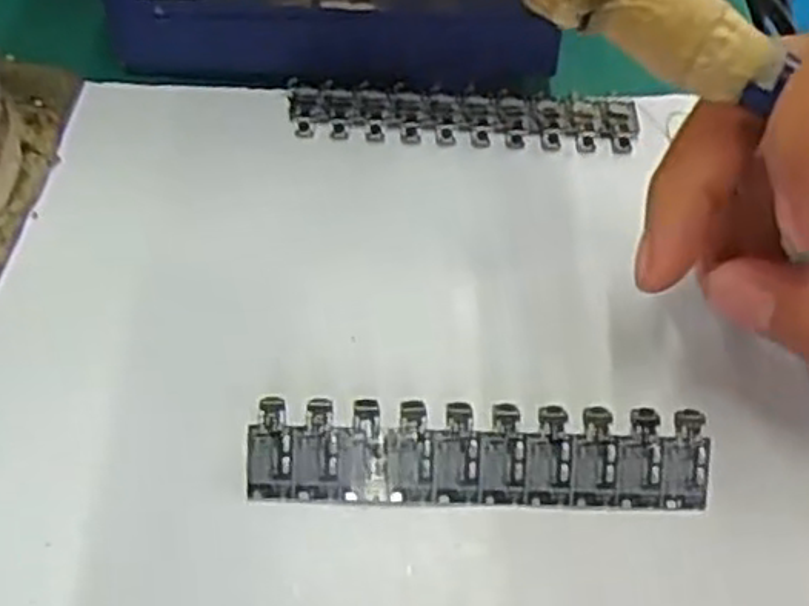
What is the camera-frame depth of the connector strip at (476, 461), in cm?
23.6
